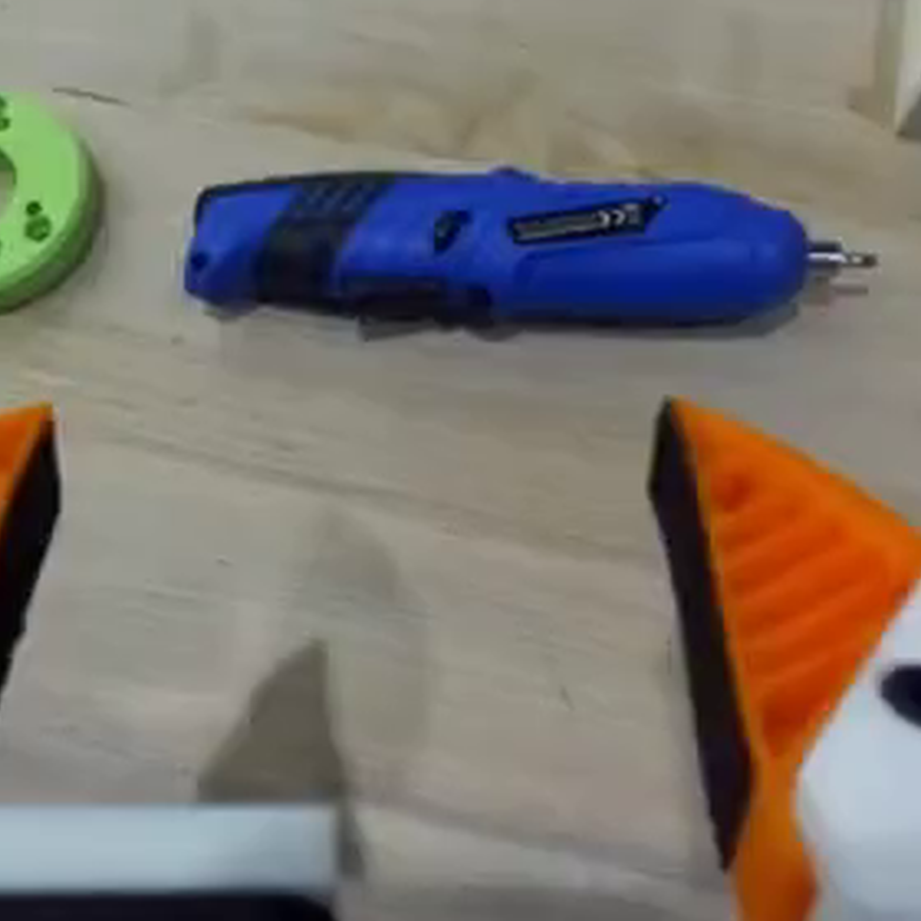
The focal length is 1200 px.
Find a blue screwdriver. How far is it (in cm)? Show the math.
Position in the image: (468, 248)
Edge pixels: (192, 239), (857, 252)
Span in the image = √((857 - 192)² + (252 - 239)²) = 665 px
Actual span ≈ 22.6 cm
Distance = focal length × actual span / span in the image = 1200 × 22.6 / 665 = 40.8 cm
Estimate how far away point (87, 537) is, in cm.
40.3
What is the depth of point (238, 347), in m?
0.426
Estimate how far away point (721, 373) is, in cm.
40.9
